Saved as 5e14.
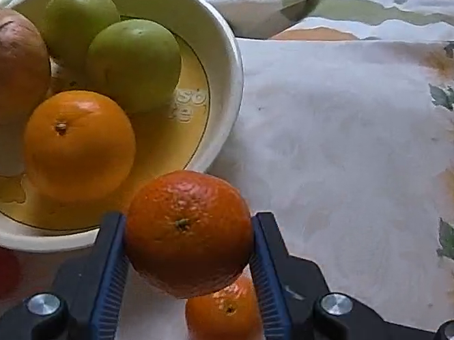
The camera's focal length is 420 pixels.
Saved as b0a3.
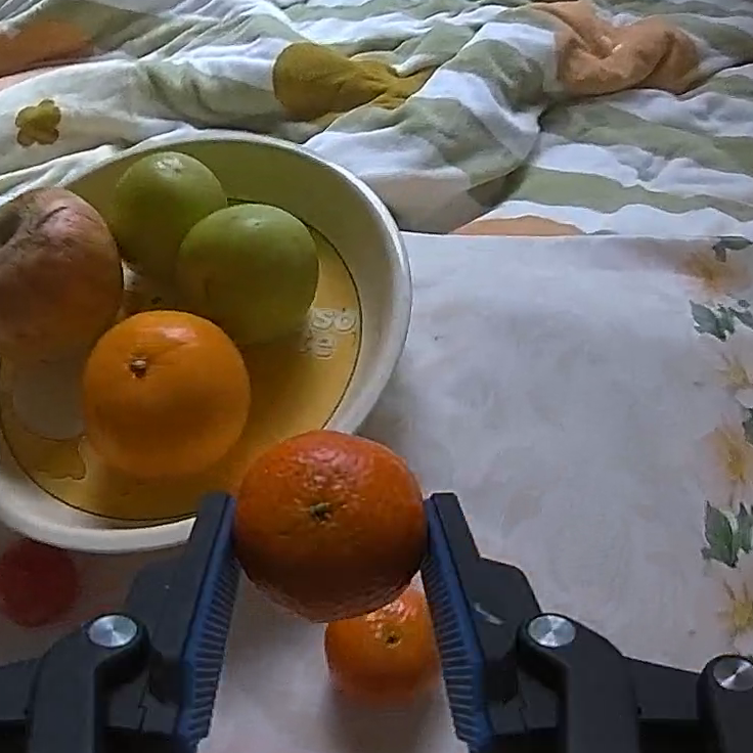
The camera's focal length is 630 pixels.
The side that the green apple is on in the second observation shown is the left.
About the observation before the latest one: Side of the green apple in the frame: left.
